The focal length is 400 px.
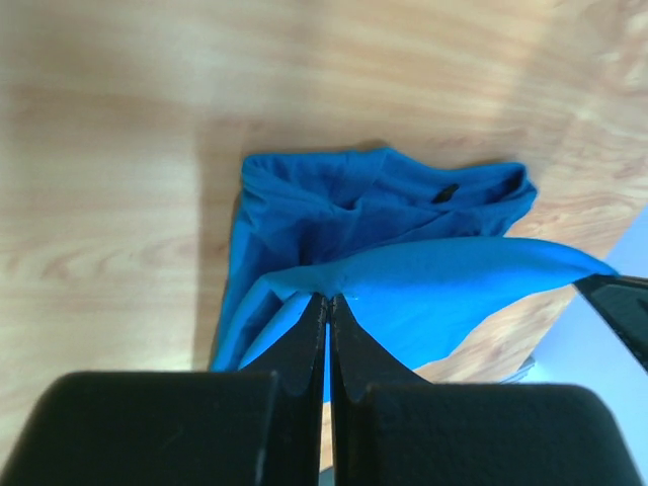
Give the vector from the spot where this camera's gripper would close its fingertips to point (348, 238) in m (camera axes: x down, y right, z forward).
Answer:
(-0.025, 0.012, 0.087)

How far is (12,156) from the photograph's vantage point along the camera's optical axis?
136 millimetres

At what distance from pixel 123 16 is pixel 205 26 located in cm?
2.7

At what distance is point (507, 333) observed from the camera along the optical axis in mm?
577

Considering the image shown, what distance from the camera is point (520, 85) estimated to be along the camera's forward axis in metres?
0.257

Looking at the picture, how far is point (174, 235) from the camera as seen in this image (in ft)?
0.616

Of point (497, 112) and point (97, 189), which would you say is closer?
point (97, 189)

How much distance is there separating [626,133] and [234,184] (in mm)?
401

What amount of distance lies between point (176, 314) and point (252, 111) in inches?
4.66

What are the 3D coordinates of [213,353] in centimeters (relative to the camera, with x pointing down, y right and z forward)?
(7.0, -7.6, 25.4)

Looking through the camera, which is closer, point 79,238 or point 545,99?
point 79,238

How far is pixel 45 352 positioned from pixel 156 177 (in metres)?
0.105

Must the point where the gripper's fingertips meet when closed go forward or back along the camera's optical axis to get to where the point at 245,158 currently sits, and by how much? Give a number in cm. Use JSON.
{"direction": "forward", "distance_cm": 3.4}

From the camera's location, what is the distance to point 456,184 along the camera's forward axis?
0.275m

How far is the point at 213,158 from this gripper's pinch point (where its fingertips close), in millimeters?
83

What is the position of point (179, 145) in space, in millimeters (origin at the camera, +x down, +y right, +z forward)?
(-42, -63, 164)

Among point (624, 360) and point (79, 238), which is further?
point (624, 360)

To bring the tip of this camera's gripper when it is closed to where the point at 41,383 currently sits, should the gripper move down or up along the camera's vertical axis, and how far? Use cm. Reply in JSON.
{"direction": "down", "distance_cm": 4.9}

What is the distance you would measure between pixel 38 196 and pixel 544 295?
1.945ft

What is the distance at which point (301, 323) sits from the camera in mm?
108

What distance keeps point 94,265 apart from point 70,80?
0.080 metres

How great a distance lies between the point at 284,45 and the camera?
0.162 meters

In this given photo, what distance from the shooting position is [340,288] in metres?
0.151

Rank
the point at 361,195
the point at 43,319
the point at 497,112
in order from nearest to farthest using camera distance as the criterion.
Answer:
1. the point at 43,319
2. the point at 361,195
3. the point at 497,112

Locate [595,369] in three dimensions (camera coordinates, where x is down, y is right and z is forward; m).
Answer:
(0.222, 0.477, 0.702)

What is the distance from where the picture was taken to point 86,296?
0.597 feet

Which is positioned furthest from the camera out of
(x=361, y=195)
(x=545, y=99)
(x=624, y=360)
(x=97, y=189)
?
(x=624, y=360)
